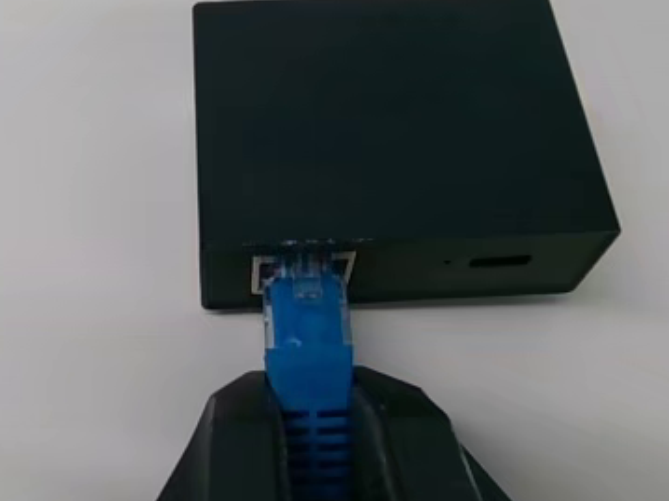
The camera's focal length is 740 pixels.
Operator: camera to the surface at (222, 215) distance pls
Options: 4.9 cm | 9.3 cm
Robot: 9.3 cm
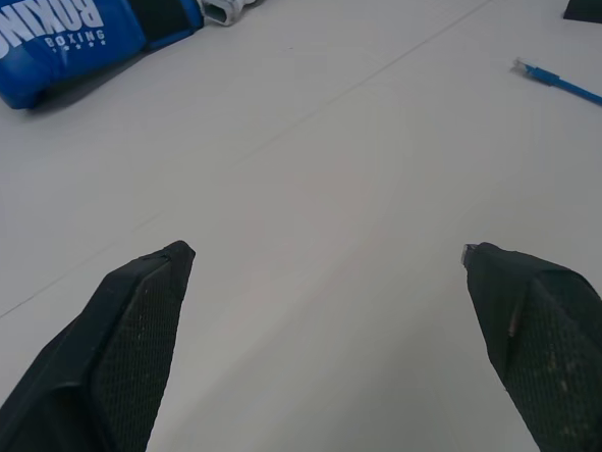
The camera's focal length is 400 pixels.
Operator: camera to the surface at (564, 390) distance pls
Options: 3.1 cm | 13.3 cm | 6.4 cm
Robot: 6.4 cm
